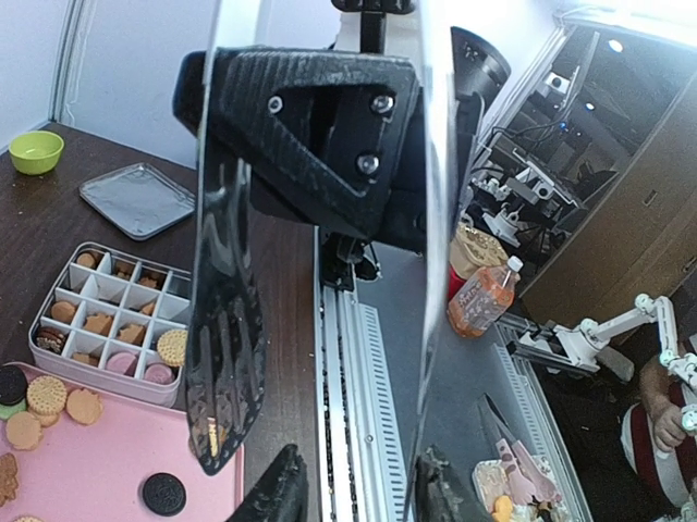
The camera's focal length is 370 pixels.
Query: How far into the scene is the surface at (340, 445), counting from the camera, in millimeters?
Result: 449mm
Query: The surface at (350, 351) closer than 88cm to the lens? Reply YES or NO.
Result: YES
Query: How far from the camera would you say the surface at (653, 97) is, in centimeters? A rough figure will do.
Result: 236cm
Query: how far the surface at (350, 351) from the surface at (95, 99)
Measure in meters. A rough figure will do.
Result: 0.83m
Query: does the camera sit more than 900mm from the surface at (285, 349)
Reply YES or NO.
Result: NO
